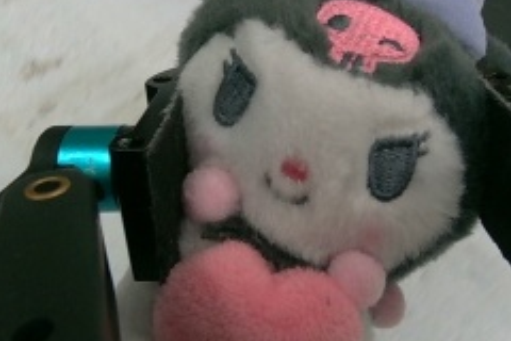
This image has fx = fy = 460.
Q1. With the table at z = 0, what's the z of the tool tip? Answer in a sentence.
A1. I'd estimate 87 millimetres.

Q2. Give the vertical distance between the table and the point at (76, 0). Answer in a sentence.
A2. Its height is 0 millimetres.

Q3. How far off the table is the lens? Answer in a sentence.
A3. It's 183 millimetres up.

